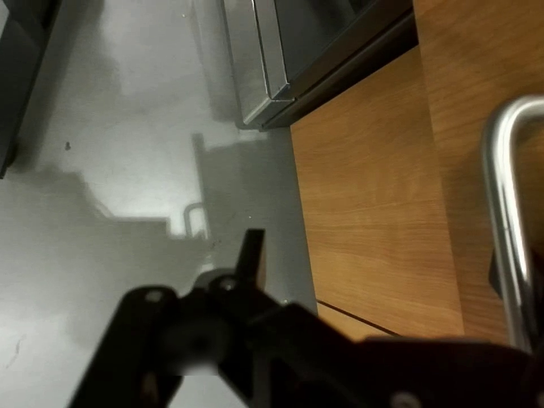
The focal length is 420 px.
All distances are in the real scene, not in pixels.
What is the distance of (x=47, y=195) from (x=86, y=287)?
0.191 m

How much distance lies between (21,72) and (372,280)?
68.2 cm

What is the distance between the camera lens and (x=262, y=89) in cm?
72.0

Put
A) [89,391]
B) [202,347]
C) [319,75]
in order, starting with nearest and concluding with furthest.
[89,391], [202,347], [319,75]

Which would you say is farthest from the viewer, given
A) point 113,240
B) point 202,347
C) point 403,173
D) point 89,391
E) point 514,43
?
point 113,240

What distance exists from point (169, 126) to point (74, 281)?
356mm

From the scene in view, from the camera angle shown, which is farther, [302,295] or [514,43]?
[302,295]

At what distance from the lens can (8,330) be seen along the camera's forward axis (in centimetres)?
80.3

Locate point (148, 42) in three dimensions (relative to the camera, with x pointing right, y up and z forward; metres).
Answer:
(-0.253, 0.332, 0.878)

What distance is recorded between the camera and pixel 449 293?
0.472 m

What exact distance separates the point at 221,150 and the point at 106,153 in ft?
0.742

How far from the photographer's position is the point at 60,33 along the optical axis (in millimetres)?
839

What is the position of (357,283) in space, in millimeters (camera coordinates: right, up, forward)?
(147, -135, 700)

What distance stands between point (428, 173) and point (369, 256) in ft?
0.693

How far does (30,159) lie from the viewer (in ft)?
2.688

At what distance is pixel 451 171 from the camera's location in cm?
19.6

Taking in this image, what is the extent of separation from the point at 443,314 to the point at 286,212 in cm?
49.8

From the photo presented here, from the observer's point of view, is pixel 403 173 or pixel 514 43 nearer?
pixel 514 43

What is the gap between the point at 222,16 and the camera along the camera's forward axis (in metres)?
0.916

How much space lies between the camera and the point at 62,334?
825mm

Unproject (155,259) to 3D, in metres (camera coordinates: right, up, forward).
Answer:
(-0.236, -0.114, 0.871)

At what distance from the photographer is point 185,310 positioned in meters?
0.112

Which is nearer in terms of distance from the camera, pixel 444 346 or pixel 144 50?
pixel 444 346
